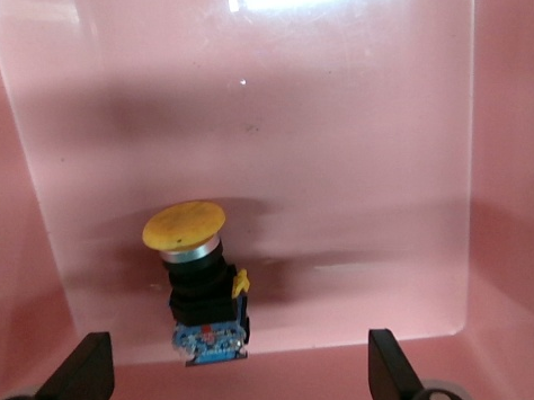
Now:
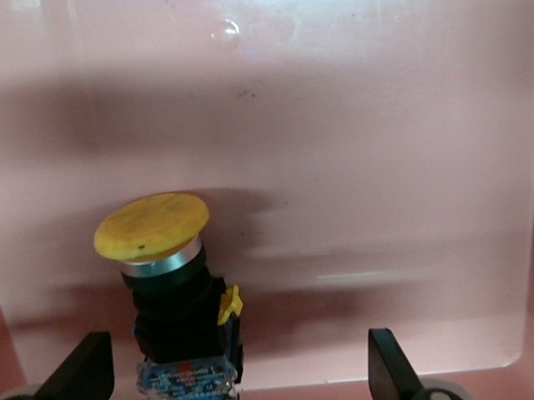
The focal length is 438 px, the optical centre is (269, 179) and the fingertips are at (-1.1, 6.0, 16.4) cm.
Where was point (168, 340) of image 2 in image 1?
[195, 309]
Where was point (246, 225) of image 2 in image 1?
[252, 225]
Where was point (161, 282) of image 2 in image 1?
[191, 266]
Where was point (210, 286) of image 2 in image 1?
[225, 271]
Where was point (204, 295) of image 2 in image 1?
[221, 277]
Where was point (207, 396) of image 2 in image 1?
[224, 352]
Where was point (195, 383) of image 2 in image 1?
[214, 342]
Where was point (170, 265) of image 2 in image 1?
[198, 254]
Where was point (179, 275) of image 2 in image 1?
[204, 261]
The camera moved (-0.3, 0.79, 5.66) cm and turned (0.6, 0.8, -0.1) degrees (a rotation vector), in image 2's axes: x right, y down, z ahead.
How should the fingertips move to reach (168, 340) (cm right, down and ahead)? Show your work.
Match in image 1: (195, 309)
Lens distortion: small
Corrected for the turn = (195, 309) rotated by (-0.6, -0.8, 0.1) degrees = (188, 314)
Disparity in y = 314 − 340 = -26 px
Pixels from centre = 314 − 179 = 135 px
Depth = (focal length × move down − pixels from centre × move ahead) ÷ disparity = (438 × 0.79 − 135 × 5.66) ÷ (-26) = (346.02 − 764.1) ÷ (-26) = -418.08 ÷ (-26) = 16.1 cm
Right of the camera = (x − centre x) × depth ÷ focal length = (168 − 269) × 16.1 ÷ 438 = -3.7 cm
Down from the camera = (y − centre y) × depth ÷ focal length = (340 − 179) × 16.1 ÷ 438 = 5.9 cm
Offset = (right, down, depth) − fingertips = (-3.7, 5.9, 16.1) − (-1.1, 6.0, 16.4) = (-2.6, -0.1, -0.3) cm
If I closed now, would that point be between the fingertips? maybe
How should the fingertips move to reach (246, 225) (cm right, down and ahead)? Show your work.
Match in image 1: (252, 225)
Lens distortion: small
Corrected for the turn = (252, 225) rotated by (-0.6, -0.8, 0.1) degrees = (246, 230)
Disparity in y = 230 − 225 = 5 px, too small to triangulate
Estimated depth ≈ 17.5 cm
Right of the camera = (x − centre x) × depth ÷ focal length = (246 − 269) × 17.5 ÷ 438 = -0.9 cm
Down from the camera = (y − centre y) × depth ÷ focal length = (225 − 179) × 17.5 ÷ 438 = 1.8 cm
Offset = (right, down, depth) − fingertips = (-0.9, 1.8, 17.5) − (-1.1, 6.0, 16.4) = (0.2, -4.2, 1.1) cm
If I closed now, would that point be between the fingertips? no
